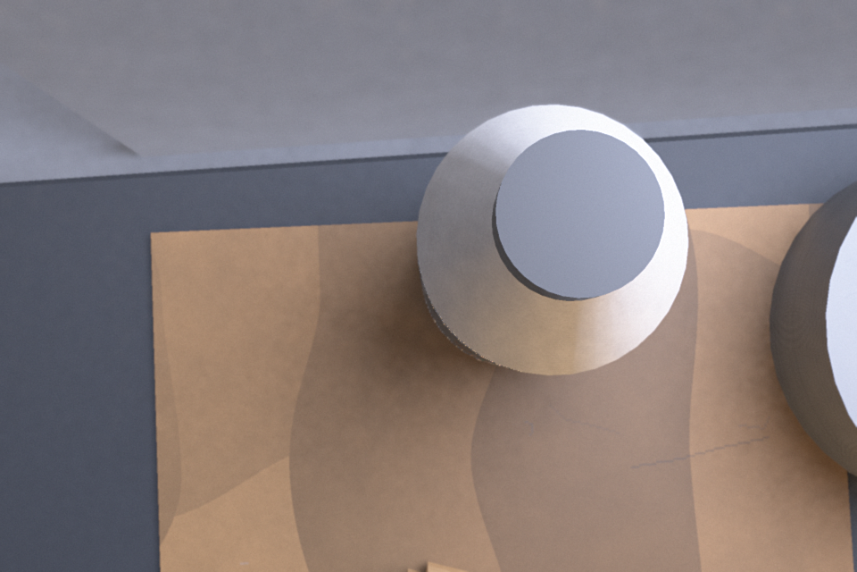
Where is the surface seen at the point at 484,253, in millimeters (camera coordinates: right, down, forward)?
(11, -6, 210)

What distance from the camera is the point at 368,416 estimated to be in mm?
331

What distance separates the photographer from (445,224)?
0.22 m

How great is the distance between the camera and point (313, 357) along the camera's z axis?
0.33m

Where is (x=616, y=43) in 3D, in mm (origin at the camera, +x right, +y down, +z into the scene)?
(160, -206, 905)

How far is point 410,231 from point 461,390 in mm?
52

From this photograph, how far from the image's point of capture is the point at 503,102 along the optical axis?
3.597ft

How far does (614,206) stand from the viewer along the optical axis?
0.619ft

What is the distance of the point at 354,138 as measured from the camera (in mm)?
1225

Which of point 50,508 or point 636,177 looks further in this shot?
point 50,508

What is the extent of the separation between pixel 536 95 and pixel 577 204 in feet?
2.98

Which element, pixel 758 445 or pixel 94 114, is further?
pixel 94 114

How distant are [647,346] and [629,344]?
106 mm

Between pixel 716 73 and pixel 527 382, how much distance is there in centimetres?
78.5

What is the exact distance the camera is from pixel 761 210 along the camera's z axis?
33.4 centimetres

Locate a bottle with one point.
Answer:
(551, 241)

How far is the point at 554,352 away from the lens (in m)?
0.22

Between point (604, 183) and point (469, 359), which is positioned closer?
point (604, 183)
